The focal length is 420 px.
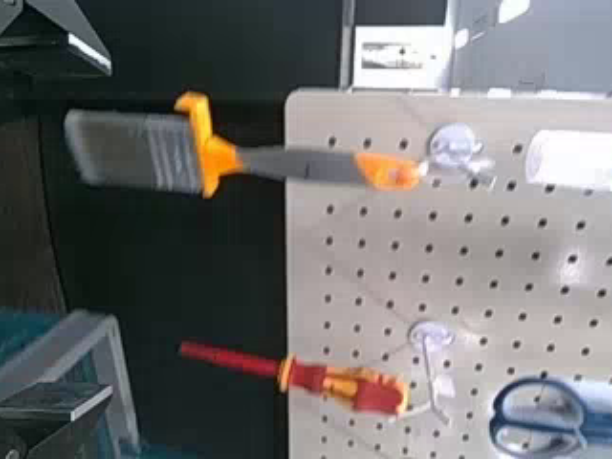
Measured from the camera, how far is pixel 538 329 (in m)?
0.362

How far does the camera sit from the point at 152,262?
1.429 ft

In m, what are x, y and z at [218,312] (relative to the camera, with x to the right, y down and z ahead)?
(-0.092, 0.089, 0.441)

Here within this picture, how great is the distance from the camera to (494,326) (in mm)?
369

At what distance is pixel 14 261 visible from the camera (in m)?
0.424

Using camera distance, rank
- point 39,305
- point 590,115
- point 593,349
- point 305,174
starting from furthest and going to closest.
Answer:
point 39,305, point 593,349, point 590,115, point 305,174

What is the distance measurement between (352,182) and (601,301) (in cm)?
25.1

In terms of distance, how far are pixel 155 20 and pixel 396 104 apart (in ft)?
0.733

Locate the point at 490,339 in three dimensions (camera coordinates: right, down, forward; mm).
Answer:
(169, 101, 374)

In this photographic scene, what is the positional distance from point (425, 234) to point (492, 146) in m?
0.088

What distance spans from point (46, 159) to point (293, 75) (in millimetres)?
266

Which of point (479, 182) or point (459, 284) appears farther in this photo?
point (459, 284)

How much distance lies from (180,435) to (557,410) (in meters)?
0.426

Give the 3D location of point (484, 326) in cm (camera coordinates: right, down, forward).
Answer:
(16.2, 8.8, 37.1)

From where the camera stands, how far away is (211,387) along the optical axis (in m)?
0.480

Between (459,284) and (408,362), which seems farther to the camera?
(408,362)

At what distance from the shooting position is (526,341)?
367 millimetres

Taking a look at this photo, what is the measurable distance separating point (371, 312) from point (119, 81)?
1.038 ft

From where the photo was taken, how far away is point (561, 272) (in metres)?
0.342

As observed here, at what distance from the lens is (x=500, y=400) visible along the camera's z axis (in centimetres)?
29.1

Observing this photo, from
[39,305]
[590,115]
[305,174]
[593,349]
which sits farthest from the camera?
[39,305]

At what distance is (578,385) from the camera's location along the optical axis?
28.3 cm

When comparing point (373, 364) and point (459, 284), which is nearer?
point (459, 284)
